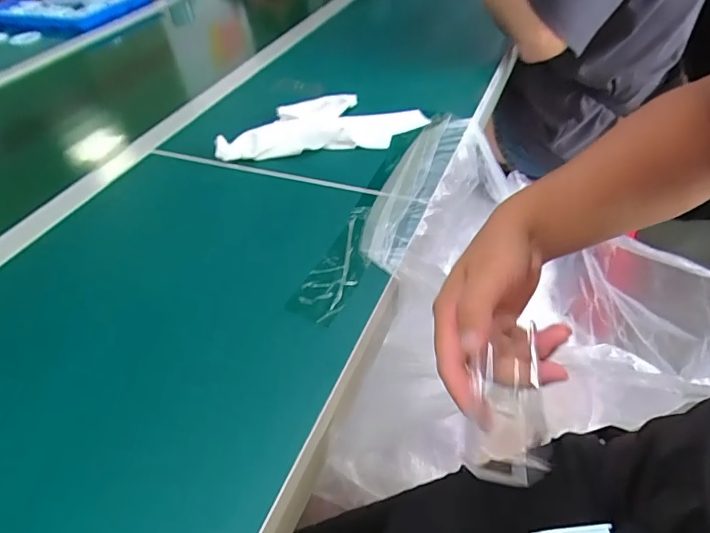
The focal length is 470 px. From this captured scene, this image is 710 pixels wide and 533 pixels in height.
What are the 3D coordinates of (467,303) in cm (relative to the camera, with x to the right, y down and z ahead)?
(7.1, 2.3, 29.4)

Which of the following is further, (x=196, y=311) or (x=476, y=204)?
(x=476, y=204)

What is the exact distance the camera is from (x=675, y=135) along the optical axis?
1.172 feet

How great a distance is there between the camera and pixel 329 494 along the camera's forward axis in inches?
24.71

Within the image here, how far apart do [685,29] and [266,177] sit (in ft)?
2.431

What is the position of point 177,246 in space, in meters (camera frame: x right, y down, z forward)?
(-0.212, -0.023, 0.556)

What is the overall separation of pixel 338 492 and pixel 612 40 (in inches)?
31.15

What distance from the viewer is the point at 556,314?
0.833 meters

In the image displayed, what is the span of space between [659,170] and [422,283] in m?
0.205

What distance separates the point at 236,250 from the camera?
0.542 metres

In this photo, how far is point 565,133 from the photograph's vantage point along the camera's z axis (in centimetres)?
82.8

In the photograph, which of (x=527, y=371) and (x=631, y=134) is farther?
(x=631, y=134)

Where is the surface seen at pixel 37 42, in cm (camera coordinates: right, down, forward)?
(-67.3, -47.4, 98.7)

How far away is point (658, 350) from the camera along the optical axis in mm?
670

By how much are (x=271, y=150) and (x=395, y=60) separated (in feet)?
2.255

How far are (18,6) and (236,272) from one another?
1.170 m

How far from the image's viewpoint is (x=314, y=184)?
0.491 meters

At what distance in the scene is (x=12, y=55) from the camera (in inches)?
40.63

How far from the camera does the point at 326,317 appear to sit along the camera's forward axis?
35.6 cm

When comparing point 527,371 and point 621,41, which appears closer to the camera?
point 527,371

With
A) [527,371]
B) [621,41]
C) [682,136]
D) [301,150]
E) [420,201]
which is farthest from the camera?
[621,41]

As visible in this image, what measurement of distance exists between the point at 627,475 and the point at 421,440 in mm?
326

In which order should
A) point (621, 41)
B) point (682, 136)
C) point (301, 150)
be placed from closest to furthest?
point (682, 136) → point (301, 150) → point (621, 41)
